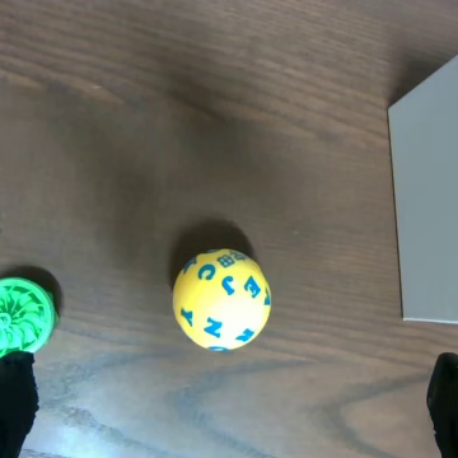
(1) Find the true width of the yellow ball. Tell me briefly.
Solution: I'd put it at 6.1 centimetres.
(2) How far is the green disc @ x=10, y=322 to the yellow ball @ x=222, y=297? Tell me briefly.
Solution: About 13.2 centimetres.
